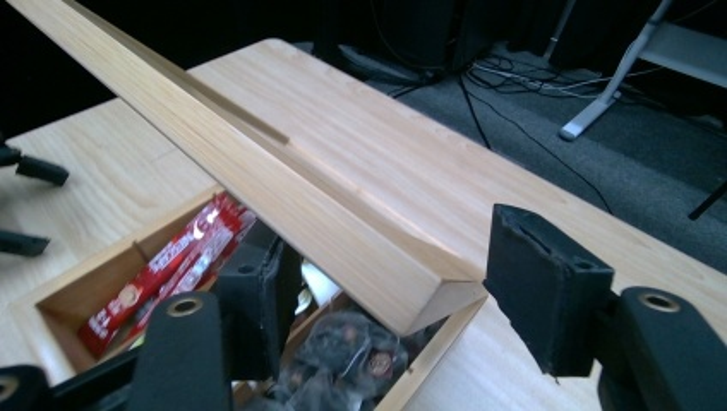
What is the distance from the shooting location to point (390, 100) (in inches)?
21.41

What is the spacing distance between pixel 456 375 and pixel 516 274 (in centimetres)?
24.7

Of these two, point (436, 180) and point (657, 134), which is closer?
point (436, 180)

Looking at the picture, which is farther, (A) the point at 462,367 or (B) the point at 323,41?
(B) the point at 323,41

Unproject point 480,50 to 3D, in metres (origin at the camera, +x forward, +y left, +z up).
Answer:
(1.894, -0.608, 0.800)

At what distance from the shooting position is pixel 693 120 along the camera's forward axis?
1.686 meters

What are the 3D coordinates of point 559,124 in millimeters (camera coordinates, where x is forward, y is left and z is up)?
(1625, -868, 363)

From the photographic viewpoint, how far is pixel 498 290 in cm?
9.4

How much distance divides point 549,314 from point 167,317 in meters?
0.071

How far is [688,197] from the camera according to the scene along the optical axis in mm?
1363

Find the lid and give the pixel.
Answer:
[256, 172]

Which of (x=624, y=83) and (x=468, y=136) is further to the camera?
(x=624, y=83)

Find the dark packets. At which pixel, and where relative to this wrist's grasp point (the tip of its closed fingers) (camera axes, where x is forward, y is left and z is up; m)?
[343, 360], offset (0.126, 0.021, -0.091)

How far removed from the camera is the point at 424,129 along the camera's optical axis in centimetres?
50.4

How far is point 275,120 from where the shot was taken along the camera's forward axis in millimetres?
498

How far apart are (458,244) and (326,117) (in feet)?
0.828

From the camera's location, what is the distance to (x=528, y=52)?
80.52 inches

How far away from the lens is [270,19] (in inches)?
56.06

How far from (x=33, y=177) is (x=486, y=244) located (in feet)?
1.561
